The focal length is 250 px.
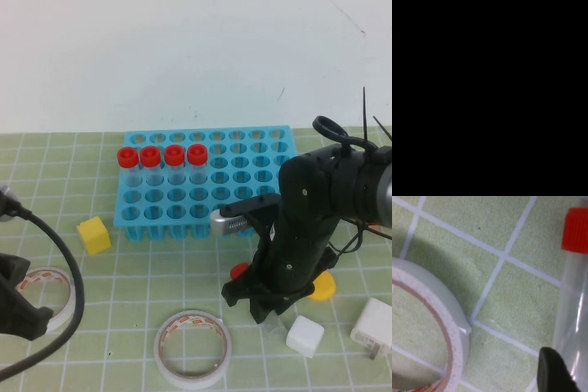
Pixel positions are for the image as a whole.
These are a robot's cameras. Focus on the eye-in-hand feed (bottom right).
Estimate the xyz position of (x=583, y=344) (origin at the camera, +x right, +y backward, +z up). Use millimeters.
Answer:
(49, -133, -27)

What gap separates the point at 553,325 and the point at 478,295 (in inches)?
1.84

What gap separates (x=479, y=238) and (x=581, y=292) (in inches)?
2.37

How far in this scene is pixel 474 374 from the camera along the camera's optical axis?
160mm

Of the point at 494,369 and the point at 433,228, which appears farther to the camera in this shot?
the point at 494,369

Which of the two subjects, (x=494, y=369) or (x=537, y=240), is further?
(x=494, y=369)

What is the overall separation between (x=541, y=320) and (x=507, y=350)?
0.092ft

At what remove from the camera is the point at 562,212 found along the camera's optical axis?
12.8cm

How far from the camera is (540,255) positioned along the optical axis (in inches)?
5.34

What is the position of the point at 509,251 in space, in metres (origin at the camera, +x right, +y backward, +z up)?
(0.011, -0.137, 0.023)

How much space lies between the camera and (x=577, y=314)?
13.0 centimetres

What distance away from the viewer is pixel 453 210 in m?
0.132

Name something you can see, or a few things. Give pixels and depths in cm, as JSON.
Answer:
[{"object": "tube", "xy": [582, 302], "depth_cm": 12.8}]

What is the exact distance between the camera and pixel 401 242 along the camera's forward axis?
0.459 ft

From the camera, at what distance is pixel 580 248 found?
0.097 m

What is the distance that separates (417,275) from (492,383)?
0.282 ft

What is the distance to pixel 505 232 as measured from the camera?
0.441ft

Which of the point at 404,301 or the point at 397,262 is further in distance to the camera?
the point at 404,301
